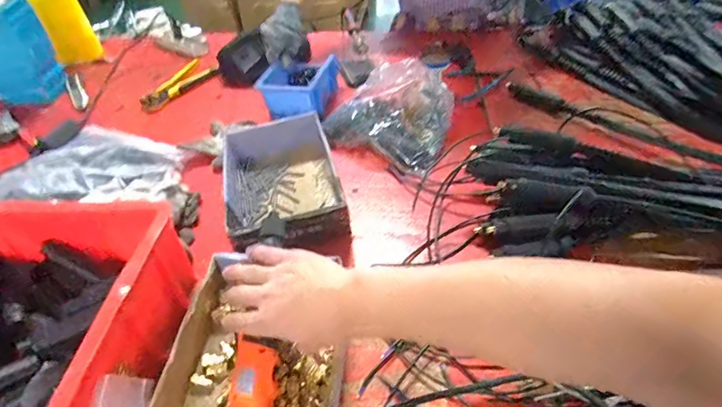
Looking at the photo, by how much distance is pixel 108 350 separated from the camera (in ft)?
1.273

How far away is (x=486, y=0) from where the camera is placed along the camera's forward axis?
887 mm

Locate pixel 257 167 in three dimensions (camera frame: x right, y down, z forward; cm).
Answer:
(-18.5, -6.4, 74.6)

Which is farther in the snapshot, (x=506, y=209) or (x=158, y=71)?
(x=158, y=71)

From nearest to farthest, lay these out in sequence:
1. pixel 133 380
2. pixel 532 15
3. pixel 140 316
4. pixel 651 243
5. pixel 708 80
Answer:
pixel 133 380
pixel 140 316
pixel 651 243
pixel 708 80
pixel 532 15

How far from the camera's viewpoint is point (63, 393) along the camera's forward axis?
1.103ft

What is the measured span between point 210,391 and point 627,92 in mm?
875

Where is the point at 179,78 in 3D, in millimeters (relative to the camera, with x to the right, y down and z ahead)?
(-423, -290, 967)

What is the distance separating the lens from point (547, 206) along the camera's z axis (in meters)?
0.573

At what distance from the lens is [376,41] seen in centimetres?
119.1

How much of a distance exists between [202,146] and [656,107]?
2.818ft

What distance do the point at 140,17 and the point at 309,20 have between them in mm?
497

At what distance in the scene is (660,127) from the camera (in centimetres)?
76.6

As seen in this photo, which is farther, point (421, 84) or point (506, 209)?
point (421, 84)

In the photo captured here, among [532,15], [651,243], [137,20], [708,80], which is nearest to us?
[651,243]

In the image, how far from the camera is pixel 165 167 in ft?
2.339

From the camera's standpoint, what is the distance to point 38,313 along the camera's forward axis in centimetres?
49.3

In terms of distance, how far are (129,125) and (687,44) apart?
1177mm

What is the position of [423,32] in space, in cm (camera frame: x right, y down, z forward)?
(16.9, -45.8, 111.6)

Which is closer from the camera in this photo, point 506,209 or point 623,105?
point 506,209

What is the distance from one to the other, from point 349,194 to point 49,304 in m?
0.422

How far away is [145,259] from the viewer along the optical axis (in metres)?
0.438

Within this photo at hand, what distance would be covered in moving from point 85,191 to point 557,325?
66.5 centimetres
